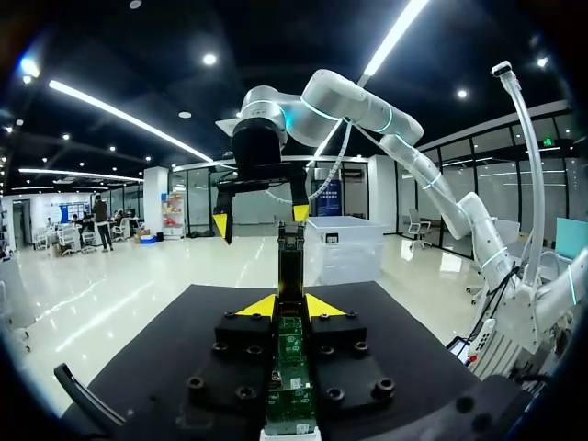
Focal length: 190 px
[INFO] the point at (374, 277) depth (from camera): 2372mm
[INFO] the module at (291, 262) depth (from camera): 113mm
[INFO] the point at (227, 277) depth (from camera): 2621mm
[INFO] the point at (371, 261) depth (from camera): 2360mm
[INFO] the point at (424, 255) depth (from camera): 3264mm
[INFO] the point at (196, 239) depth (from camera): 5188mm
